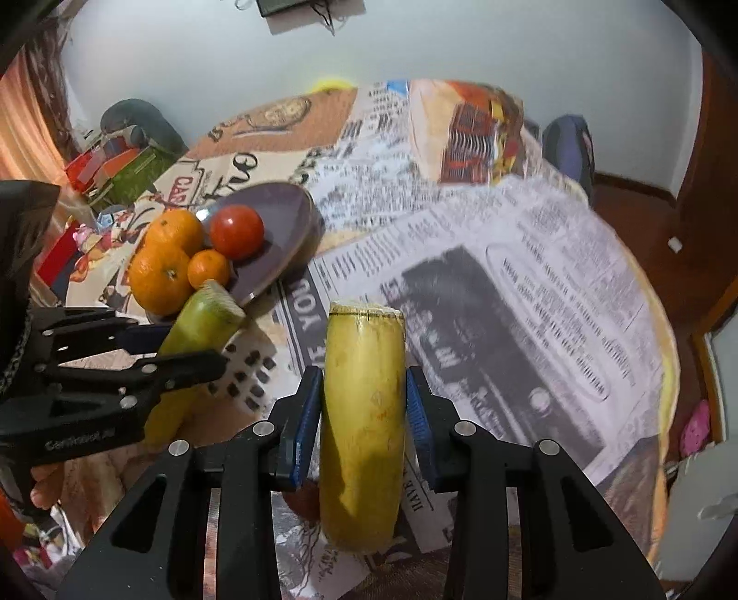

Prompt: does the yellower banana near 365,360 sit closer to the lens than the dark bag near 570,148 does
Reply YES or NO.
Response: YES.

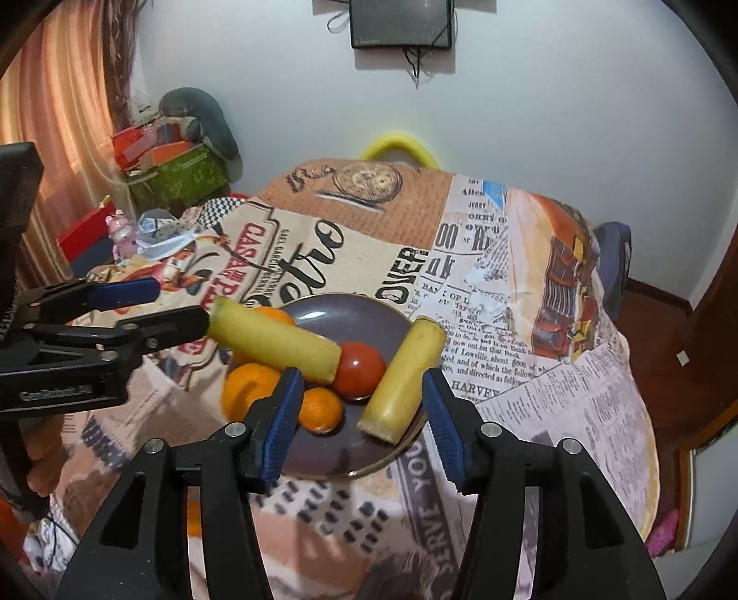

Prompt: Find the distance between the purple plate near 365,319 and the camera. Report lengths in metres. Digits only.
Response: 0.295

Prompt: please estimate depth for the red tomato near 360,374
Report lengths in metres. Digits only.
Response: 0.220

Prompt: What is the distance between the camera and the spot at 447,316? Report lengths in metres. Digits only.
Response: 0.321

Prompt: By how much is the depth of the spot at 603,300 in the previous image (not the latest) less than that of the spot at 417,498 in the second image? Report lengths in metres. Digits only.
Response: 0.029

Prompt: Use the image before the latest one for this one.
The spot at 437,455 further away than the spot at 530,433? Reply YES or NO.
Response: NO.

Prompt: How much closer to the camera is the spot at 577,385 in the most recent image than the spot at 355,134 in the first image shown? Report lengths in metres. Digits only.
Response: 0.154

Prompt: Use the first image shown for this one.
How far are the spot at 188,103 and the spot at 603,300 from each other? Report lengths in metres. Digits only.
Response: 1.718

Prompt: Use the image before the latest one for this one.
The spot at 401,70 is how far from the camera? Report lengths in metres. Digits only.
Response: 0.890

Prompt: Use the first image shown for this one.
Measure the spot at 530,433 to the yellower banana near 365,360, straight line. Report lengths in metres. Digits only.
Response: 0.101

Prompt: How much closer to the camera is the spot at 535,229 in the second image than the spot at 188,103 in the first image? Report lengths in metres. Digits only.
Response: 0.626

